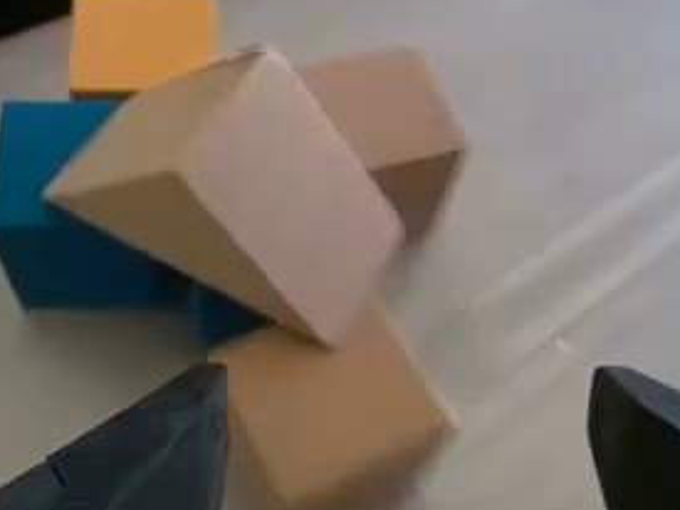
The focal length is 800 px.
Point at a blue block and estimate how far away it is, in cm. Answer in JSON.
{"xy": [65, 214], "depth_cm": 14.1}
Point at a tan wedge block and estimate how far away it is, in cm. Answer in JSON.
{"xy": [236, 186], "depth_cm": 12.6}
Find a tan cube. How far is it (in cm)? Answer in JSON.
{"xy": [330, 417], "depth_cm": 13.3}
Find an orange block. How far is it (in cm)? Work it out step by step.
Pixel: (139, 33)
Opposite edges: (72, 40), (218, 40)
Span in pixels = 218 - 72 = 146 px
Physical span: about 3.0 cm
Distance = focal length * physical span / span in pixels = 800 * 3.0 / 146 = 16.4 cm
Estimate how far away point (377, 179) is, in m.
0.158
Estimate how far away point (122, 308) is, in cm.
16.7
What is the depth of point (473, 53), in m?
0.218
